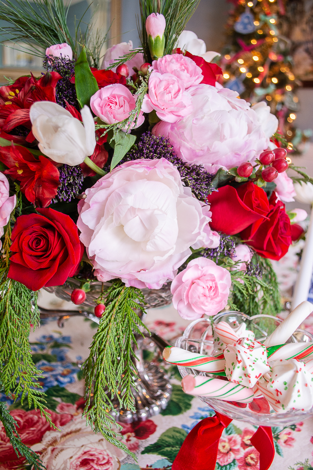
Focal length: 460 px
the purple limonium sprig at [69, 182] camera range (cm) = 46
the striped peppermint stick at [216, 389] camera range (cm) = 40
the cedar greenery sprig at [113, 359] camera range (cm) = 48
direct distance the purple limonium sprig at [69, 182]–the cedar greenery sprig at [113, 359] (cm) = 19
